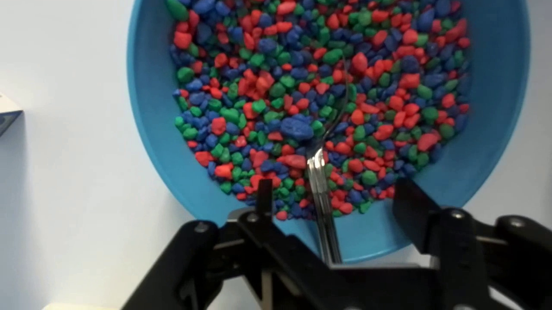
[request] The surface at (497, 188) farther than the surface at (271, 237) by? Report lengths in cm. Leave out the unit.
[reply] 12.6
[request] Where along the depth axis is the metal spoon at (319, 180), counting from the camera? Report lengths in cm. Leave out the unit.
[reply] 17.2
[request] I want to know how far the surface at (178, 156) is from the camera. Report lengths in cm. Leave out the unit.
[reply] 16.4
